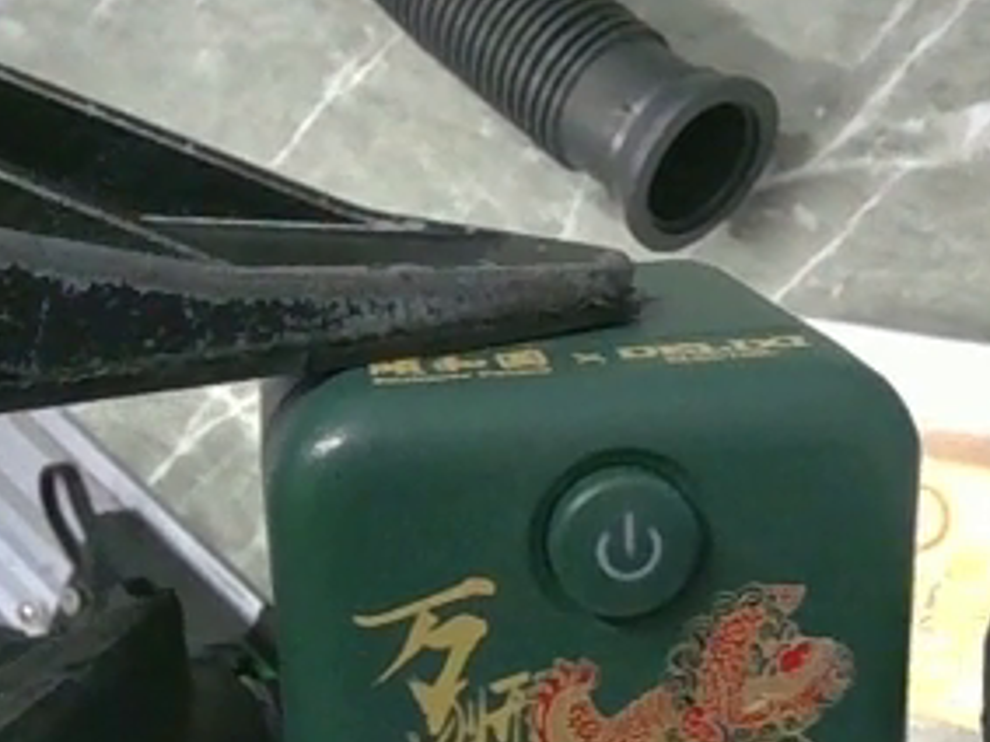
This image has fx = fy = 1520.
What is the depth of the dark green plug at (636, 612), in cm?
13.1
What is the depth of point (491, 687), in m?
0.13
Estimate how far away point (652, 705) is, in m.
0.13
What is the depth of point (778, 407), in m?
0.13
